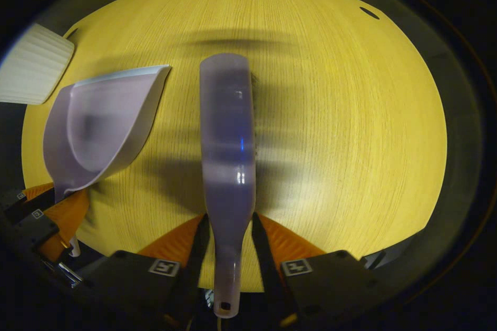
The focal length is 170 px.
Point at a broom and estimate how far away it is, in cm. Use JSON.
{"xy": [227, 137], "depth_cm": 10.5}
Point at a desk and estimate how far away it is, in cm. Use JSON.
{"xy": [336, 116], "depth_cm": 11.9}
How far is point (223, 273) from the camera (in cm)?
10.6
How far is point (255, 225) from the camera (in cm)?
11.1
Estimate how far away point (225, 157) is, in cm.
10.5
